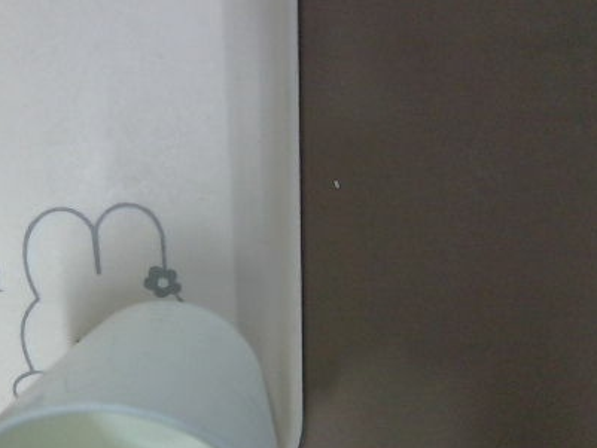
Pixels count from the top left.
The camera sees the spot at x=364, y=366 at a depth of 21.5cm.
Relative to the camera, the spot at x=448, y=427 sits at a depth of 22.2cm.
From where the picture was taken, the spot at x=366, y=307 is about 21.1cm away.
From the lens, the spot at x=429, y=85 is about 19.9cm away.
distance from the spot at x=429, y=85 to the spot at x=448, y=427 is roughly 10.7cm
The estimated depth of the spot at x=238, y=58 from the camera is 18.9cm.
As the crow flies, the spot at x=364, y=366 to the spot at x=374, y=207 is 5.0cm.
